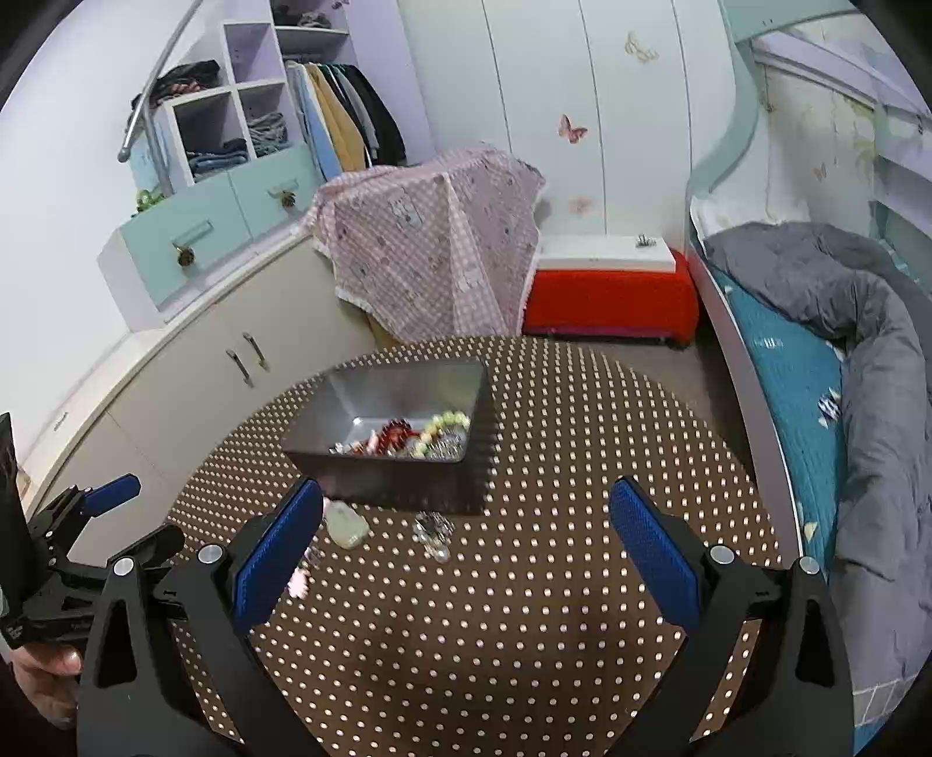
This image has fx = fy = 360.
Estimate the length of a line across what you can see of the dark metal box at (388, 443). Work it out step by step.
Real span ≈ 11.6 cm
Endpoints: (388, 363), (388, 509)
Span in pixels = 509 - 363 = 146 px
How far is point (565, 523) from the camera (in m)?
0.223
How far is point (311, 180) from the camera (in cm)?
102.9
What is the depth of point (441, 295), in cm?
103.7
